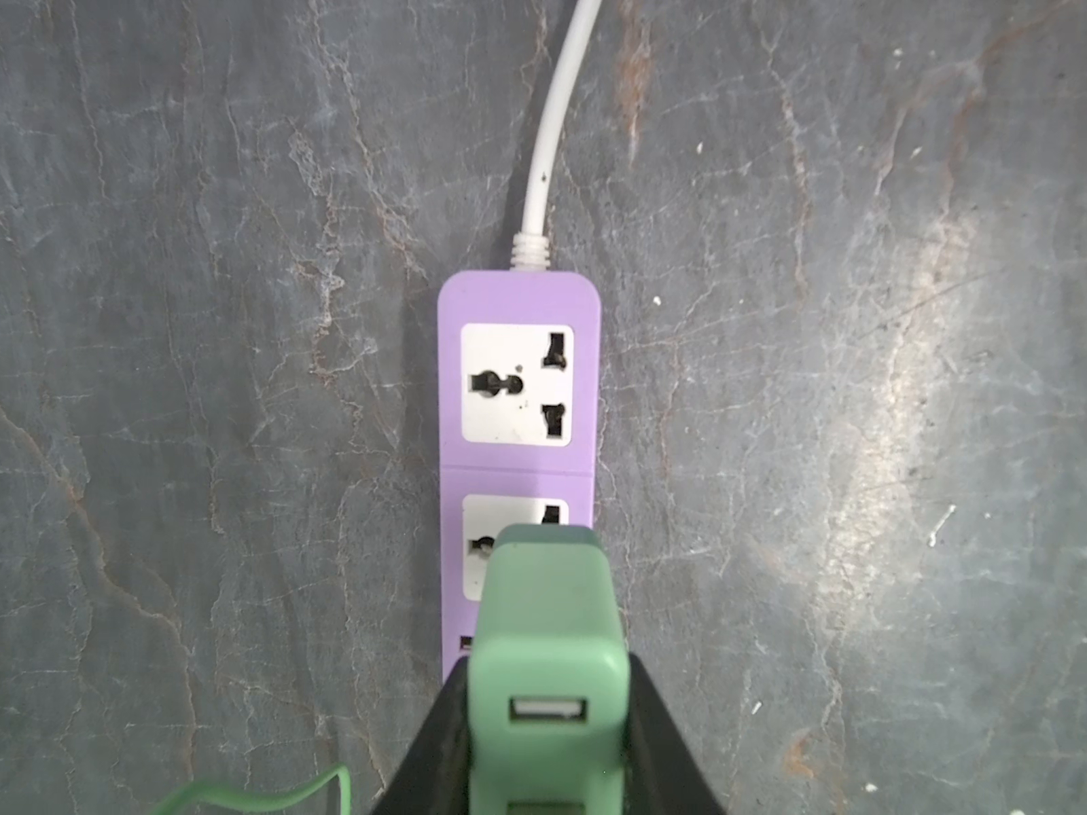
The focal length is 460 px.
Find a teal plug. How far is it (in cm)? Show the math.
Pixel: (547, 666)
Opposite edges: (467, 669), (630, 669)
Apparent size = 630 - 467 = 163 px
Real size ~ 2.5 cm
Depth = focal length * real size / apparent size = 460 * 2.5 / 163 = 7.1 cm
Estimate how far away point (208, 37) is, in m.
0.161
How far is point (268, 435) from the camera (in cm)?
18.2
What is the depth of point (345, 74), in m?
0.157
